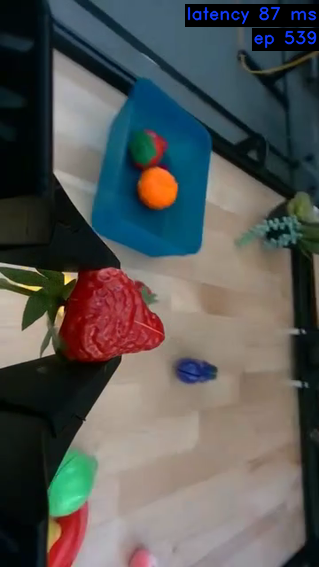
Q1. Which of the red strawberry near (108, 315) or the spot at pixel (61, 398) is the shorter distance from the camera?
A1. The spot at pixel (61, 398)

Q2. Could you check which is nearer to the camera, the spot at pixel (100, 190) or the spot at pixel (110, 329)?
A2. The spot at pixel (110, 329)

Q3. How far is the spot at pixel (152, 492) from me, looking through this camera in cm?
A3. Approx. 34.2 cm

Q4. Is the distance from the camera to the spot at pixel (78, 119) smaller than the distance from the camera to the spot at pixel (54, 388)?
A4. No

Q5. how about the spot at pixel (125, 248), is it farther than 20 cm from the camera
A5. Yes

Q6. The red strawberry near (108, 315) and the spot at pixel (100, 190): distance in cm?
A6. Approx. 26.5 cm

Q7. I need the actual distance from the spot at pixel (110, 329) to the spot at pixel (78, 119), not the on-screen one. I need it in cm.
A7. Approx. 33.3 cm

